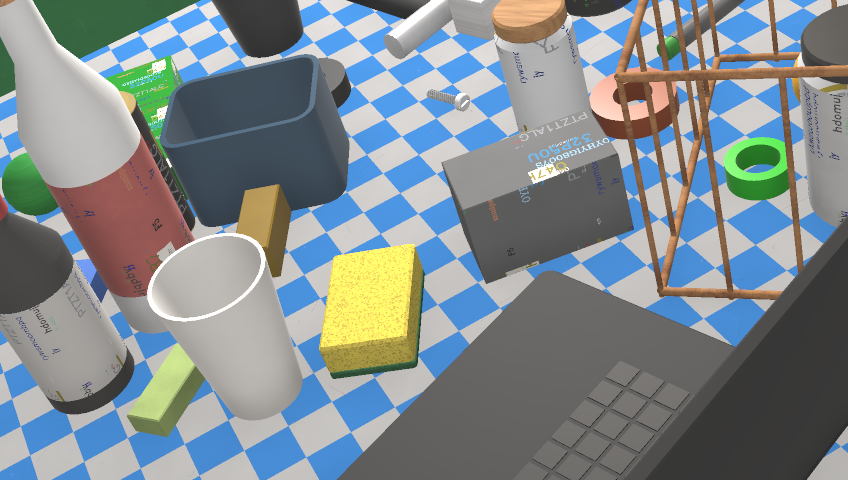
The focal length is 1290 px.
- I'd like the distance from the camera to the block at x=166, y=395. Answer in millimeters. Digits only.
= 916
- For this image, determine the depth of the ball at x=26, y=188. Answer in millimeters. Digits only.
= 1120
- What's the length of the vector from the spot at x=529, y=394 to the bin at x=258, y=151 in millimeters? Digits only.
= 324
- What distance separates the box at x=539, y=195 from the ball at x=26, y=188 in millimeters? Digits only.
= 477
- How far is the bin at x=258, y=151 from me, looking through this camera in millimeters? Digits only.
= 1027
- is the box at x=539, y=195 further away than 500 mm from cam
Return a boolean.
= True
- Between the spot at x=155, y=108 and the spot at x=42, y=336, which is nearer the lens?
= spot at x=42, y=336
